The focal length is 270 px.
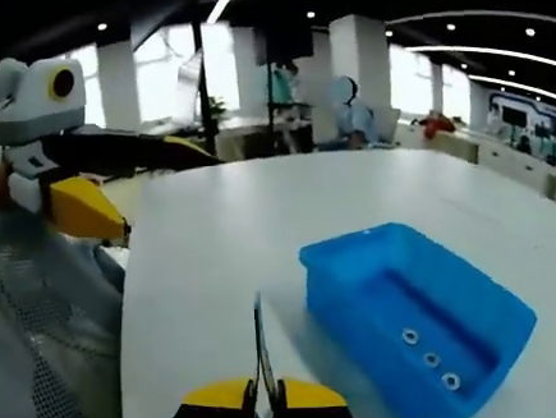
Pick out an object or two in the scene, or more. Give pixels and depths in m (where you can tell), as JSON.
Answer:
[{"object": "tweezers", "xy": [265, 356]}, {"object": "container", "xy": [419, 317], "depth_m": 0.197}]

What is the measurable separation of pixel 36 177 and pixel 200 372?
0.166 metres

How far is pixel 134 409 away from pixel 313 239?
0.270m

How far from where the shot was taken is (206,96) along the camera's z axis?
2.810 feet

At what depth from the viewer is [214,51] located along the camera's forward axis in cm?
370.1

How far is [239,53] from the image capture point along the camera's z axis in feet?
12.655

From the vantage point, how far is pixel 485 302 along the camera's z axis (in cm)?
16.0

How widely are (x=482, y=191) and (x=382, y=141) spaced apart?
175.4cm

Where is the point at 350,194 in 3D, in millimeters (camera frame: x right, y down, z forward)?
(134, -28, 487)

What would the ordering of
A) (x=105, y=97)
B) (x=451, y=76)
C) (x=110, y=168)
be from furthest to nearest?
1. (x=451, y=76)
2. (x=105, y=97)
3. (x=110, y=168)

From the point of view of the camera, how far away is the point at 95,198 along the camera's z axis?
104mm

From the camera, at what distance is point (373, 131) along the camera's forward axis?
2.137 meters

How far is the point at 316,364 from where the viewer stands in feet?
0.543

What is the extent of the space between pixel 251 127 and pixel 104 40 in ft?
10.897

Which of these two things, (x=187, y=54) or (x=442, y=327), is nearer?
(x=442, y=327)

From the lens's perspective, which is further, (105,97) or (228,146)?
(105,97)

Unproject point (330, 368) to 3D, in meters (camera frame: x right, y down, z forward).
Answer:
(0.038, 0.109, 0.162)

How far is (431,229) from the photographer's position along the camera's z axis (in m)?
0.357
